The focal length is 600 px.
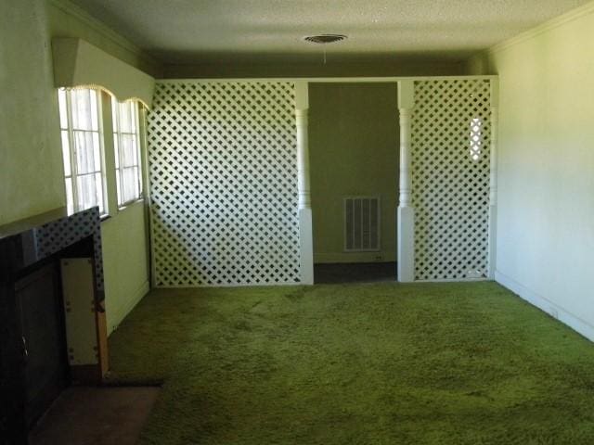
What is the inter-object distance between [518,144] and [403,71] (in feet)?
8.01

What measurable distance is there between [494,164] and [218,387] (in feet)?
13.2

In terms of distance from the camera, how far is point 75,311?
3930 millimetres

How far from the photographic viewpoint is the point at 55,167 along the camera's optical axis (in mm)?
3824

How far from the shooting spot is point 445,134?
642 cm

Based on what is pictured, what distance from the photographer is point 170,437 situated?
3.18 m

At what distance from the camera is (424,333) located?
4809mm

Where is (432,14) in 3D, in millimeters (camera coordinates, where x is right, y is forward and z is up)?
(1038, 4586, 1601)

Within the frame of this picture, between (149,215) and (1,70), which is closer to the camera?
(1,70)

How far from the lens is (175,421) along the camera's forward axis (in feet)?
11.0

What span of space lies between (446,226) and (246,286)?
2.28 metres

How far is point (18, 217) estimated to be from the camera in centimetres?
321

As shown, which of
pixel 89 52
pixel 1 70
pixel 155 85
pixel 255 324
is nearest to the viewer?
pixel 1 70

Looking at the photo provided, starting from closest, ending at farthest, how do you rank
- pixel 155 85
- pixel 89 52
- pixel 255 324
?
pixel 89 52, pixel 255 324, pixel 155 85

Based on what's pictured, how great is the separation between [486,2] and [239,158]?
9.93 ft

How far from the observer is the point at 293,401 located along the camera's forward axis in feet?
11.8

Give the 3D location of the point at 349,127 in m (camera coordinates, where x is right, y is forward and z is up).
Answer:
(0.69, 7.86, 1.25)

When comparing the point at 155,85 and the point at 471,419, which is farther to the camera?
the point at 155,85

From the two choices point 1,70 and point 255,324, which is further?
point 255,324

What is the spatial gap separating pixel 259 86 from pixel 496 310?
10.6 feet

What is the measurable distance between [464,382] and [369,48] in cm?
389

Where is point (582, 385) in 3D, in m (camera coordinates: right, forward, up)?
(1.77, 3.71, -1.01)

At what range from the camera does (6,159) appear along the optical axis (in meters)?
3.12
